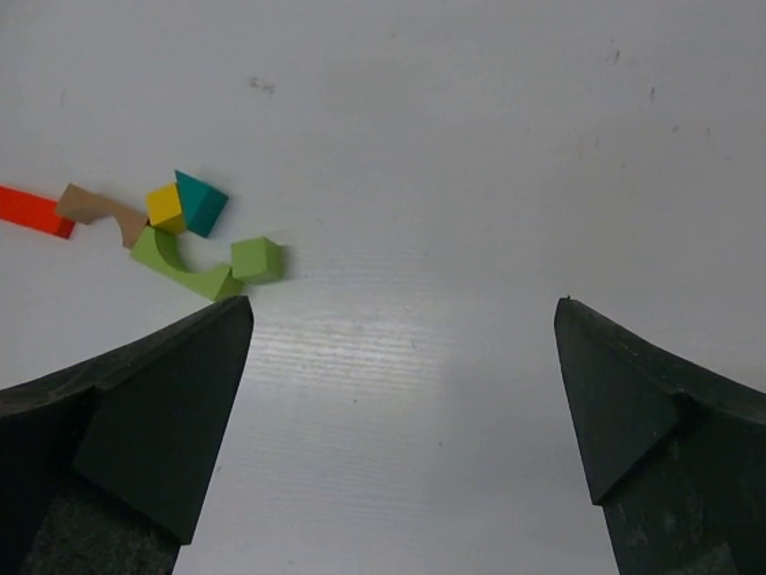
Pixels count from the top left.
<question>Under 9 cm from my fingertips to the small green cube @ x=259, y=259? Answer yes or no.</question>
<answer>no</answer>
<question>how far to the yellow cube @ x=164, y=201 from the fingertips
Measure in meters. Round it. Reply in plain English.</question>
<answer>From the end effector fingertips to the yellow cube @ x=164, y=201 it is 0.28 m.</answer>
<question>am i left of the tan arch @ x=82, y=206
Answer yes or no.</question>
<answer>no</answer>
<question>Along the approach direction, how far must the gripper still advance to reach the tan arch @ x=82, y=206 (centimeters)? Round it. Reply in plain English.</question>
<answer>The along-axis distance from the fingertips to the tan arch @ x=82, y=206 works out to 18 cm.</answer>
